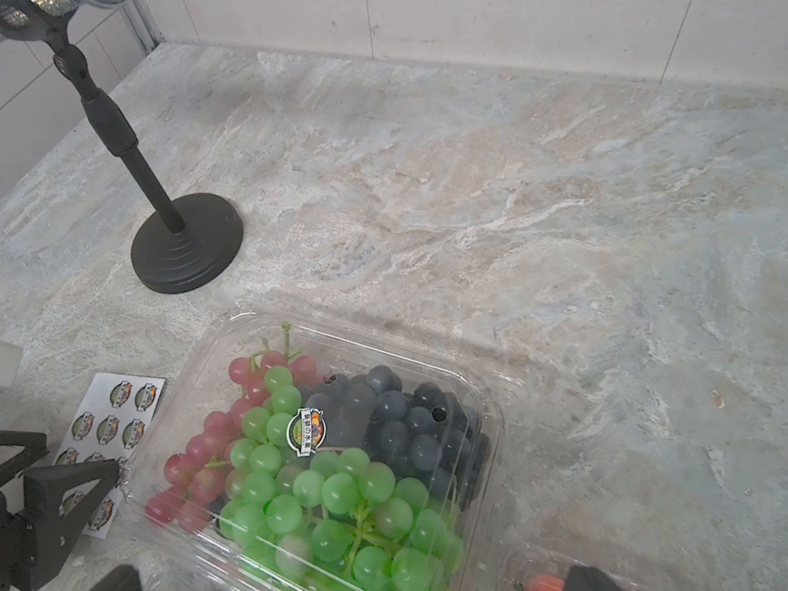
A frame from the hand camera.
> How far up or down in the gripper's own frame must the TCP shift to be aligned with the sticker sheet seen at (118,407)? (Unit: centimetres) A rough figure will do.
down: 14 cm
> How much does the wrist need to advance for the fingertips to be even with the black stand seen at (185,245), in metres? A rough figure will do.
approximately 0.36 m
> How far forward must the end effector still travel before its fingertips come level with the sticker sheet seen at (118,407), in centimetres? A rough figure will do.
approximately 25 cm
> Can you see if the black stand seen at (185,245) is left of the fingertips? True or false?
true
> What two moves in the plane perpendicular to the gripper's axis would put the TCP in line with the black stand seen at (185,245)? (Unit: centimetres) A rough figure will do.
left: 17 cm, down: 4 cm
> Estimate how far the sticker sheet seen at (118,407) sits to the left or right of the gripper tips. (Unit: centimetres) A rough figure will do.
left: 20 cm
